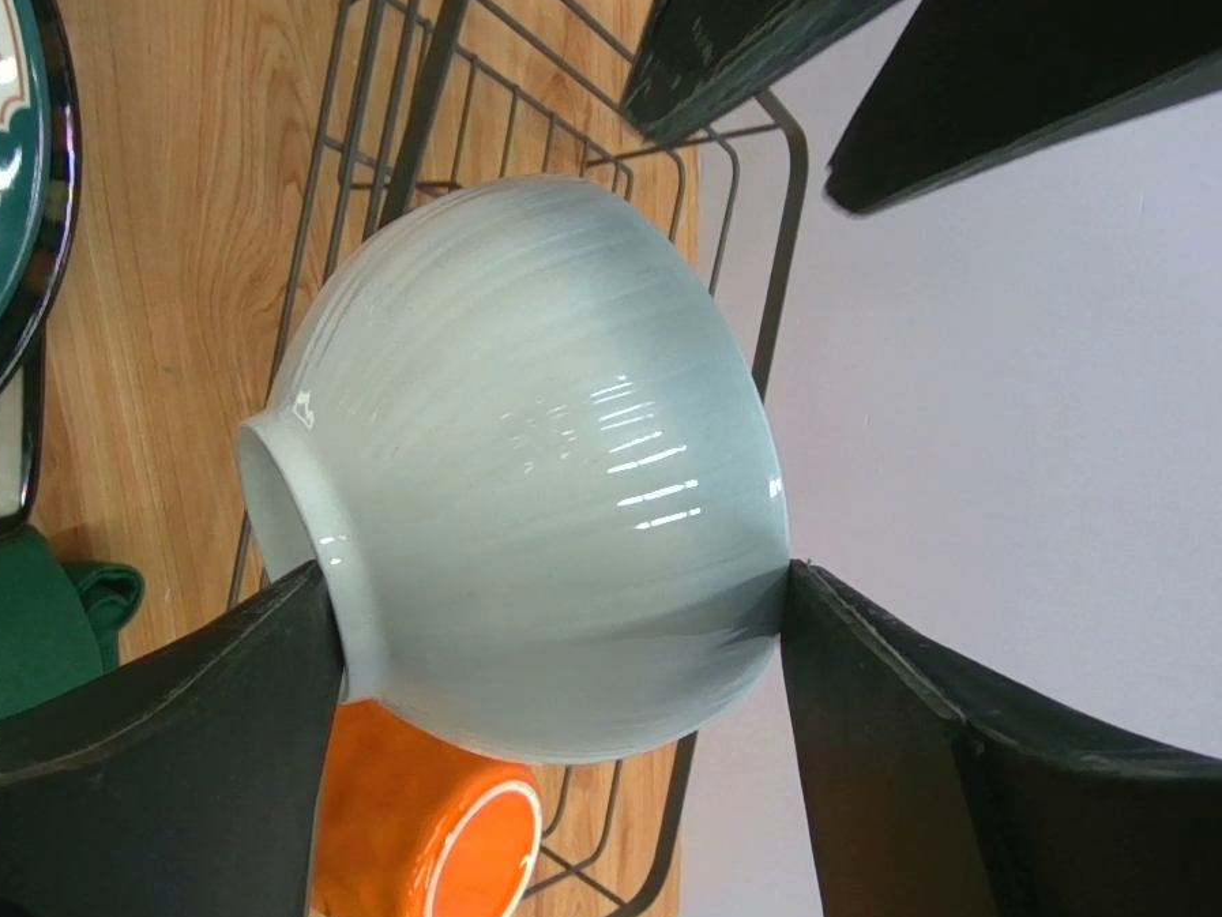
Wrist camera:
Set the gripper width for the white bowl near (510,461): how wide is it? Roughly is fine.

3 inches

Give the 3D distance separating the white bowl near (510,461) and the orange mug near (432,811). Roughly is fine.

9 inches

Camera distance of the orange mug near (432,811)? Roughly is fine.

12 inches

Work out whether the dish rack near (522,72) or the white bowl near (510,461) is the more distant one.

the dish rack

